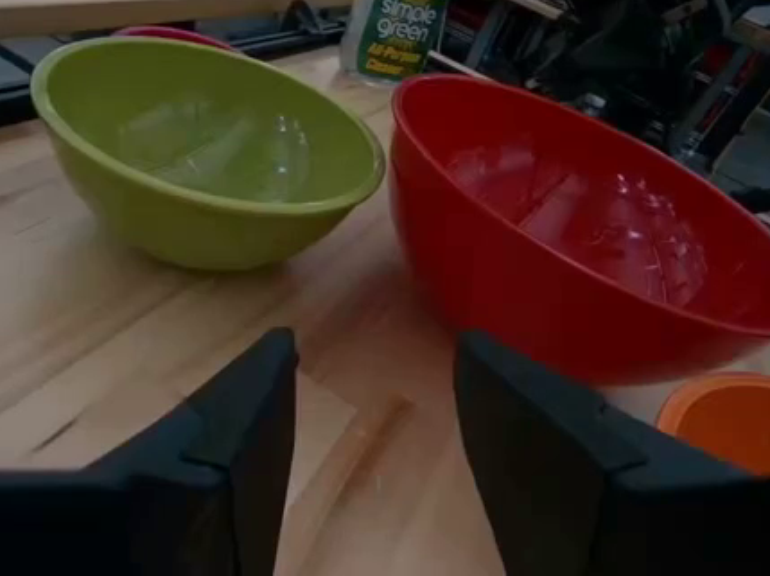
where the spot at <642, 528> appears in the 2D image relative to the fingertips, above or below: below
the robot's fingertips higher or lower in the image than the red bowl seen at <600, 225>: lower
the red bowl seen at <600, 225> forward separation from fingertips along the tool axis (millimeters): 309
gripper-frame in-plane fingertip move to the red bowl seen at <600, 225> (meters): right 0.182, down 0.065
